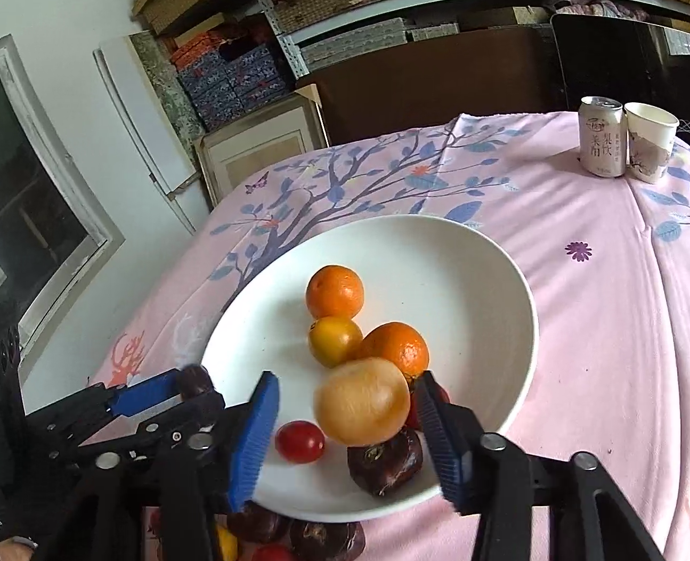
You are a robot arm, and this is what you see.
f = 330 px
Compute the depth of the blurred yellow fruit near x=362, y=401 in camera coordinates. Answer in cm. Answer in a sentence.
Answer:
The depth of the blurred yellow fruit near x=362, y=401 is 11.8 centimetres.
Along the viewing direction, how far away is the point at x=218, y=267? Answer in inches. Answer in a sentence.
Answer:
The distance from the camera to the point at x=218, y=267 is 17.2 inches.
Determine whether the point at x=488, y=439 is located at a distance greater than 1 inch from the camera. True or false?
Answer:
true
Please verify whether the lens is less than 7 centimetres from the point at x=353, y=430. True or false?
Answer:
false
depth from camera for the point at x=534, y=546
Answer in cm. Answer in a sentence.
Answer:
Relative to the camera, the point at x=534, y=546 sits at a depth of 10.6 centimetres.
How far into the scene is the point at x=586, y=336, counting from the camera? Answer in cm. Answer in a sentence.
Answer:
The camera is separated from the point at x=586, y=336 by 18.0 centimetres.
